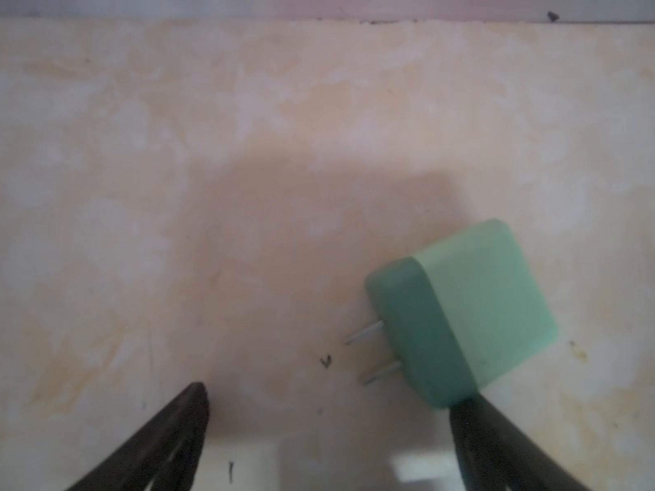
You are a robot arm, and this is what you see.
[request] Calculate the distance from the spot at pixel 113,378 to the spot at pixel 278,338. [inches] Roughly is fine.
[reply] 2
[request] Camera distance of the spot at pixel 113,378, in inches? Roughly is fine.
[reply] 4
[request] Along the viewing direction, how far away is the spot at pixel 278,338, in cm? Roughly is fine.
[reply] 10
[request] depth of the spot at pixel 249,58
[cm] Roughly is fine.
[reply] 11
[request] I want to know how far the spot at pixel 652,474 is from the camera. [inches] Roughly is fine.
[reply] 4
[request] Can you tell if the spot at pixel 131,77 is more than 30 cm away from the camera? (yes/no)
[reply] no
